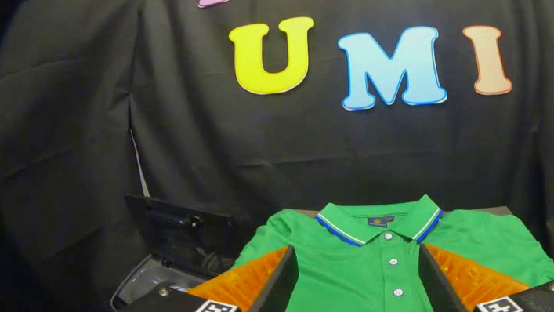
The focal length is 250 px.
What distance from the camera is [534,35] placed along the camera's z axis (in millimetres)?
421

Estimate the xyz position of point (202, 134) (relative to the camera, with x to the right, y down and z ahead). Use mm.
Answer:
(-295, -86, 949)

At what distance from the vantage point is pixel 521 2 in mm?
406

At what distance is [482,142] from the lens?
0.64m

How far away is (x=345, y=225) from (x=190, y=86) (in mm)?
856

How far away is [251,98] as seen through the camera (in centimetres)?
89.6

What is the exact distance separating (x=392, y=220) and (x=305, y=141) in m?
0.61

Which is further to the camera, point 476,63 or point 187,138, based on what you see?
point 187,138

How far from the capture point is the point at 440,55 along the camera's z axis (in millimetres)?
629

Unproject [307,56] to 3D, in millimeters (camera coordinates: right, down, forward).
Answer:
(88, -395, 813)

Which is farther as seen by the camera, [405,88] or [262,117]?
[262,117]

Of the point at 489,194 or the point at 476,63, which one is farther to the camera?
the point at 489,194

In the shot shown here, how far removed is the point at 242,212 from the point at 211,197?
13.9 cm

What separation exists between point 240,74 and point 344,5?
1.539ft

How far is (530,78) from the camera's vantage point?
48.9 centimetres

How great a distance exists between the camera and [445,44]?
0.61 meters

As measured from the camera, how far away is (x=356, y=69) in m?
0.75
